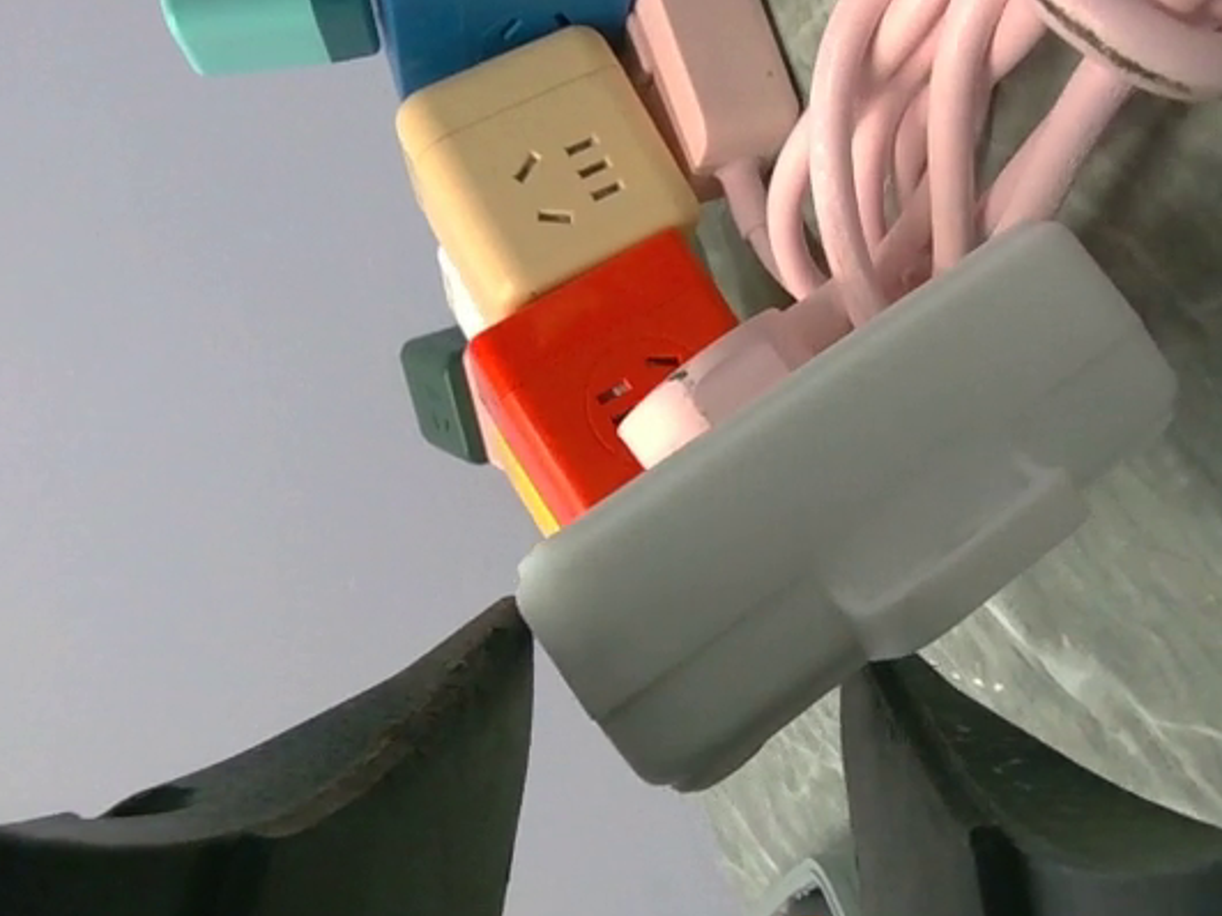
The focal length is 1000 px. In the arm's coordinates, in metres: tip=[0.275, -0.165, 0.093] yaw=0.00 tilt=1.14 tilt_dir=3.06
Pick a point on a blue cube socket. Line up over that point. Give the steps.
Blue cube socket: pixel (468, 5)
Spot straight below the gripper: (1137, 470)
Gap right in the picture ≈ -0.162 m
Gap up in the picture ≈ 0.035 m
Picture right, in the arm's axes = (cos(yaw), sin(yaw)) = (cos(0.00), sin(0.00)) = (1.000, 0.000)
Picture up, in the arm's axes = (-sin(yaw), cos(yaw)) = (0.000, 1.000)
Move = gap right × picture right + gap up × picture up = -0.162 × (1.000, 0.000) + 0.035 × (0.000, 1.000) = (-0.162, 0.035) m
New position = tip + move = (0.275, -0.165) + (-0.162, 0.035) = (0.113, -0.130) m
Distance to move = √((-0.162)² + 0.035²) = 0.166 m
Lined up to begin with (within 0.02 m)? 0.166 ≥ 0.02, so no
